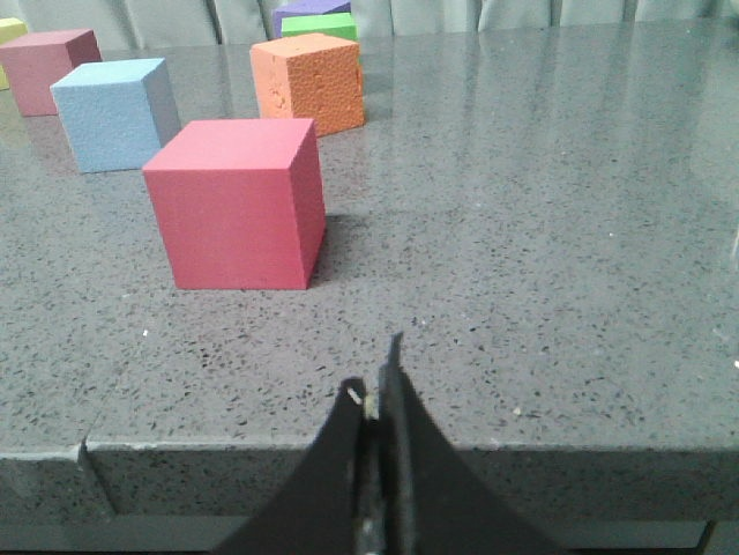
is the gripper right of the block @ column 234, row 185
Yes
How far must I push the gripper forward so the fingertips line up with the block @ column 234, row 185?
About 13 centimetres
